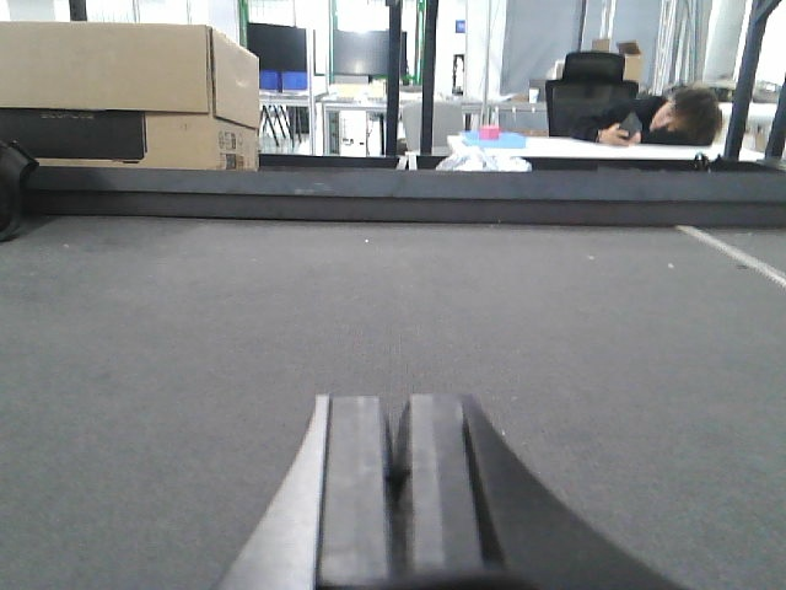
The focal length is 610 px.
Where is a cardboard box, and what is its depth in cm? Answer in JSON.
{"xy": [102, 92], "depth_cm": 93.1}
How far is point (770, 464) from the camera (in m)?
0.39
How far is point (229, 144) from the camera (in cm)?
100.7
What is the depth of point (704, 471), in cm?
37.8
